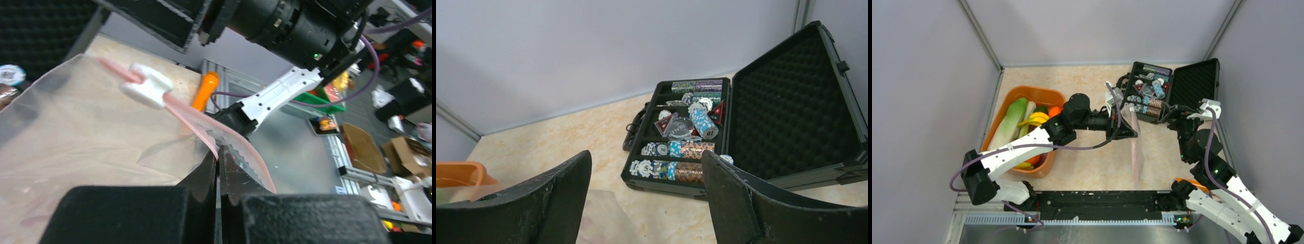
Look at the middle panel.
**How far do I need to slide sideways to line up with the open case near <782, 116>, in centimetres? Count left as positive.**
-23.6

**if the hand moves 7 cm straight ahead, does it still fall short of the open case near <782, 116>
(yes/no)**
Yes

